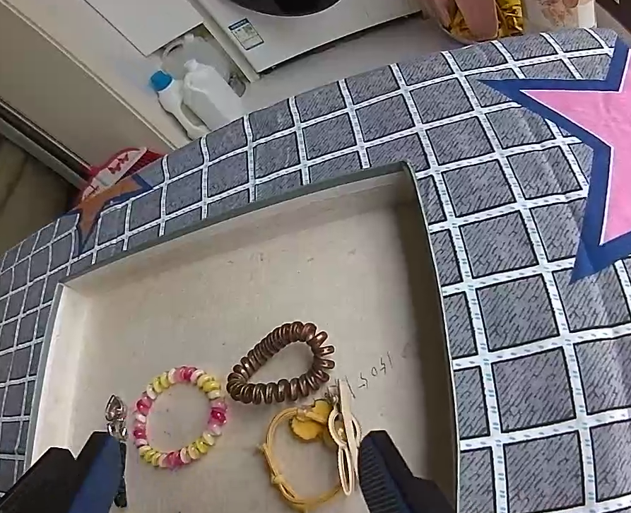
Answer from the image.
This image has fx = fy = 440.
depth to the surface at column 464, row 467 (centimetres) = 17.4
the surface at column 186, row 307 to the surface at column 464, row 467 dist (centimetres) = 20.1
closer to viewer the surface at column 111, row 269 vs the surface at column 441, row 420 = surface at column 441, row 420
